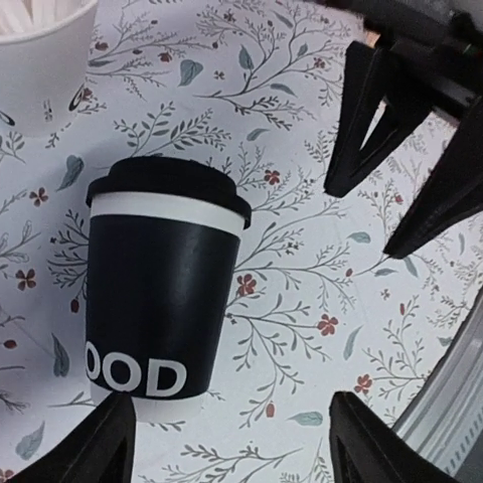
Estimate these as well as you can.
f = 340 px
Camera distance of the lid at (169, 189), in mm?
Around 140 mm.
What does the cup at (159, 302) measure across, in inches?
Best guess: 2.7 in.
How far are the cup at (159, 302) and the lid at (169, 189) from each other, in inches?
Approximately 1.9 in.
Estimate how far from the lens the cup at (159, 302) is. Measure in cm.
13.9 cm, roughly.
